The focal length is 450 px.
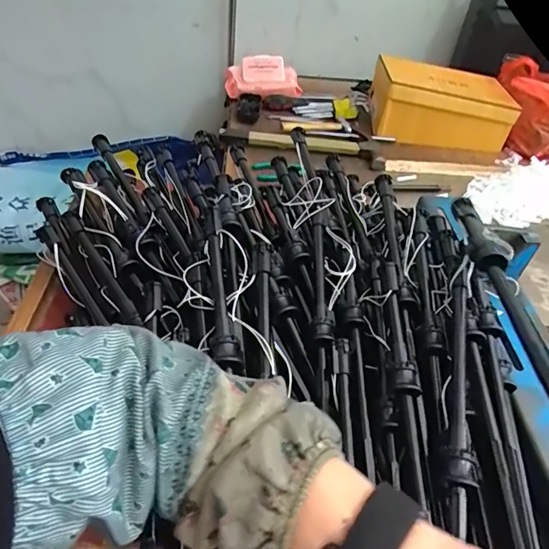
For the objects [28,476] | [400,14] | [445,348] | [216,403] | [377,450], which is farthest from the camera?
[400,14]

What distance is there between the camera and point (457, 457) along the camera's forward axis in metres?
0.342

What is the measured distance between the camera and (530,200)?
825 mm

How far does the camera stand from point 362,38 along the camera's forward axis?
3.799 feet

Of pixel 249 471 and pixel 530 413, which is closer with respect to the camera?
pixel 249 471

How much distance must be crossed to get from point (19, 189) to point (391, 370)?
1.313 m

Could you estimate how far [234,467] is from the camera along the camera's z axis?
0.212m

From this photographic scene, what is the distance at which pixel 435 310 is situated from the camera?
453 millimetres

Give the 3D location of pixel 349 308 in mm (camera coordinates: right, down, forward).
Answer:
(75, 34, 453)

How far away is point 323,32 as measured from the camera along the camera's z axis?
114.7 centimetres

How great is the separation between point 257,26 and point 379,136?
423 millimetres

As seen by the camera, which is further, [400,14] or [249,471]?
[400,14]

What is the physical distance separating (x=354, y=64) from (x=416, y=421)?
3.497 feet

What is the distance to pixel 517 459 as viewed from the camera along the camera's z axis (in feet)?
1.230

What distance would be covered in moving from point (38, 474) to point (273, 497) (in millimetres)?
103

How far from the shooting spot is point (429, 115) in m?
0.915

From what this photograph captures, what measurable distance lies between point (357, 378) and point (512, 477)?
142 mm

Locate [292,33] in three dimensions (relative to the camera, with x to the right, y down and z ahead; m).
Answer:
(0.046, -0.604, 1.129)

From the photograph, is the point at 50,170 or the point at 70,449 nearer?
the point at 70,449

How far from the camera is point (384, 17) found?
1.138m

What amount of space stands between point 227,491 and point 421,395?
234 millimetres

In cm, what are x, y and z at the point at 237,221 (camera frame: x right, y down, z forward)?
(-4.0, -5.7, 48.8)

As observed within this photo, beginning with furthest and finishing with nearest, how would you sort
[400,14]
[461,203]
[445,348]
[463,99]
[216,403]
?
[400,14] → [463,99] → [461,203] → [445,348] → [216,403]
